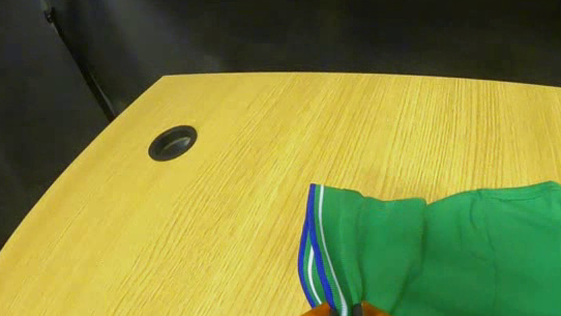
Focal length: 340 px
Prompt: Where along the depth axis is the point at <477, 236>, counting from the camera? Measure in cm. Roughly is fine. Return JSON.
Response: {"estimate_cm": 17}

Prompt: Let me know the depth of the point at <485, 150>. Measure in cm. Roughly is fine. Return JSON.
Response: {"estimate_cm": 22}

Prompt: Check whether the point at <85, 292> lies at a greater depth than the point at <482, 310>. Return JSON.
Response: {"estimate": true}

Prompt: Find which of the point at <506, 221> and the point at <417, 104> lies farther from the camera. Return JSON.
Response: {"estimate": "point at <417, 104>"}

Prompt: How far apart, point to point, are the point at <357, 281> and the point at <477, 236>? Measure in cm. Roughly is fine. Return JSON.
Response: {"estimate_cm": 8}

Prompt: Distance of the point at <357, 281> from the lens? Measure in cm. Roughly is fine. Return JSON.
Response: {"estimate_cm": 16}

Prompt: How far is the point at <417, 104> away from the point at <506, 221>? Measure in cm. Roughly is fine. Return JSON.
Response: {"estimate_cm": 15}

